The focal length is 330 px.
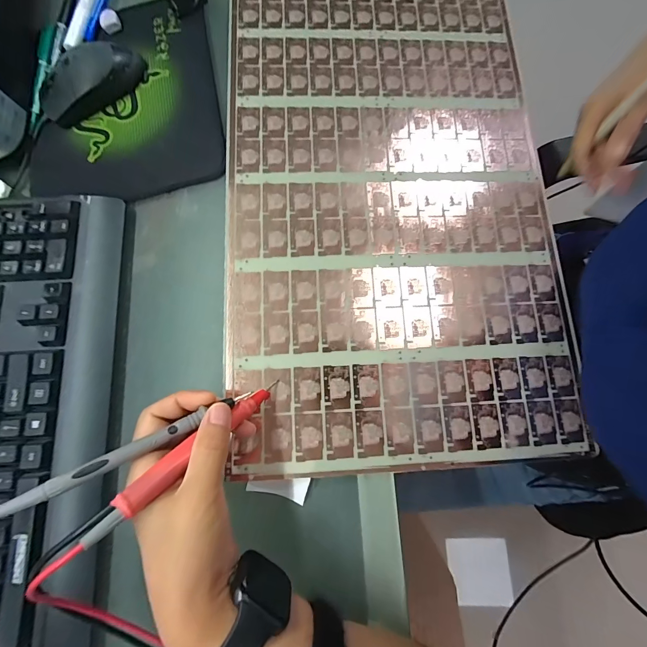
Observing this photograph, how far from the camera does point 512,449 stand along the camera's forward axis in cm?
26.1

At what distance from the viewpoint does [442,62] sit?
1.126 ft

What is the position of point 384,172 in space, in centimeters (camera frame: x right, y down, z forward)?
(5.8, -14.3, 31.0)

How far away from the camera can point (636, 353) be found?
0.707 feet

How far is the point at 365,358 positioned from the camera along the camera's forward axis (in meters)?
0.27

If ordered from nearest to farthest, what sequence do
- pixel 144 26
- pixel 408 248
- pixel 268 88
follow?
1. pixel 408 248
2. pixel 268 88
3. pixel 144 26

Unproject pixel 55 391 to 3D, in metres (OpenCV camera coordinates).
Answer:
(-0.221, 0.057, 0.280)

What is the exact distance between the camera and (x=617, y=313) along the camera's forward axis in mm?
238

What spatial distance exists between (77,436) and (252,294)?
185 mm

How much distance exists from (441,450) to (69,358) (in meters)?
0.32

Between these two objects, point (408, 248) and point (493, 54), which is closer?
point (408, 248)

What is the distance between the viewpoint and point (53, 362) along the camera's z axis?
0.28m

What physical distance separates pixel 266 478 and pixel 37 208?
319 mm

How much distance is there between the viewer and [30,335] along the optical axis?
28.5 cm

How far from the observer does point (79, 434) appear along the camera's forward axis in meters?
0.28

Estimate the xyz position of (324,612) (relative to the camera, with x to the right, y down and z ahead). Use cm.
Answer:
(0.1, 18.7, 21.3)

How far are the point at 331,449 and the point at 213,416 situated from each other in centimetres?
9.5

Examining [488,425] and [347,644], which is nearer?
[347,644]

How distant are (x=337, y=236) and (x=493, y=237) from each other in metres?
0.15

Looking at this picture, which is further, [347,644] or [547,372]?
[547,372]

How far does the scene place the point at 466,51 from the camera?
0.35 meters

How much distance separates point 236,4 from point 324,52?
11.2cm

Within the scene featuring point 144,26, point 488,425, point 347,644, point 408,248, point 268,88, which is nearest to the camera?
point 347,644
